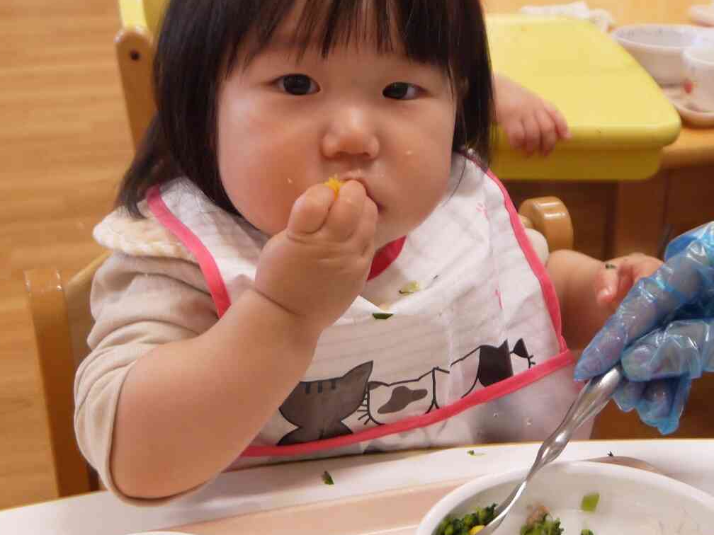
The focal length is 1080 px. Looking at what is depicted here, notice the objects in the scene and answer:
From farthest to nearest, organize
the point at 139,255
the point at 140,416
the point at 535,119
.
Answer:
1. the point at 535,119
2. the point at 139,255
3. the point at 140,416

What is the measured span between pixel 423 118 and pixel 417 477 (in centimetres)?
26

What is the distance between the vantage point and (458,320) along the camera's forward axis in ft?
3.00

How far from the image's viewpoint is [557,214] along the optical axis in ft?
3.51

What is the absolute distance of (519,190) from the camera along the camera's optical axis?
136 centimetres

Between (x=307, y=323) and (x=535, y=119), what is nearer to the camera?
(x=307, y=323)

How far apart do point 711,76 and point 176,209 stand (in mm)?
765

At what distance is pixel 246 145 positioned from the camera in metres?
0.76

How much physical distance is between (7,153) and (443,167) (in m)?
2.49

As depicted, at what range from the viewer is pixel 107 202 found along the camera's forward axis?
2.78 metres

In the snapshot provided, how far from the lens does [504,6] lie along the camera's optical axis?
5.94 feet

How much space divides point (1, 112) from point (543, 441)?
295 cm

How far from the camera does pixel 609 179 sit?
1.25m

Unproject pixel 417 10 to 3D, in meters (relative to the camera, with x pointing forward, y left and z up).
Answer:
(0.78, -0.04, 0.18)

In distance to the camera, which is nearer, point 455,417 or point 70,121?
point 455,417

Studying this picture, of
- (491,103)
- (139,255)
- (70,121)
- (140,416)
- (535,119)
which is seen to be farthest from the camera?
(70,121)

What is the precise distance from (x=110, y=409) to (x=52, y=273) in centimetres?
20

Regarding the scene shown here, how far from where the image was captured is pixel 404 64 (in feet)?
2.55

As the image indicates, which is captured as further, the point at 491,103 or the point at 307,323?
the point at 491,103

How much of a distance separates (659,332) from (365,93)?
26cm

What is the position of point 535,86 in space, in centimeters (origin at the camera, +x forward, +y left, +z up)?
(129, -21, 21)

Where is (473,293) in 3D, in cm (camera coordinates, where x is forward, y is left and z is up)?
(93, -10, -2)

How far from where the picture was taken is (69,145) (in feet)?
10.2
